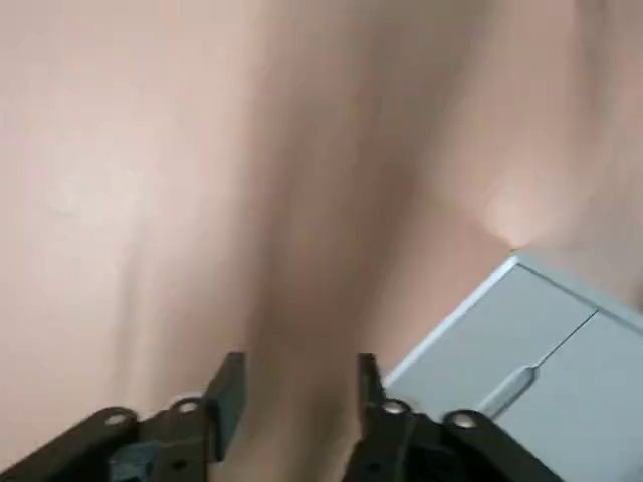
> What's the camera's distance to pixel (400, 466)?
A: 4.3 inches
B: 3.0 inches
B
> Let me know the depth of pixel (216, 364).
A: 22.4 inches
B: 59.5 inches
C: 36.5 inches
D: 97.1 inches
A
> Let me check the distance from pixel (422, 439) to pixel (216, 364).
A: 11.2 inches
B: 20.4 inches
B
